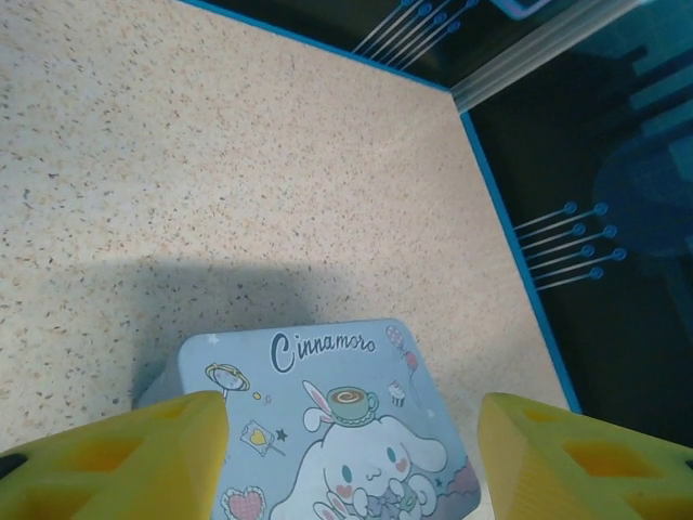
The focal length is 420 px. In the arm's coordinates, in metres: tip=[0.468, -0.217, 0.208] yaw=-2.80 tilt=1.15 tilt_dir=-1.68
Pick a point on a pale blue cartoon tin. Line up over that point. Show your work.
Pale blue cartoon tin: at (344, 433)
Going straight down, the gripper lands at: (96, 450)
Error right in the picture ≈ 0.096 m
Error up in the picture ≈ 0.010 m
Picture right, in the arm's axes = (cos(yaw), sin(yaw)) = (cos(-2.80), sin(-2.80)) = (-0.942, -0.335)
Picture up, in the arm's axes = (-sin(yaw), cos(yaw)) = (0.335, -0.942)
Move = error right × picture right + error up × picture up = 0.096 × (-0.942, -0.335) + 0.010 × (0.335, -0.942) = (-0.087, -0.042) m
Target = tip + move = (0.468, -0.217) + (-0.087, -0.042) = (0.381, -0.259) m
Distance to move = √((-0.087)² + (-0.042)²) = 0.097 m
Lined up to begin with (within 0.02 m)? 0.097 ≥ 0.02, so no
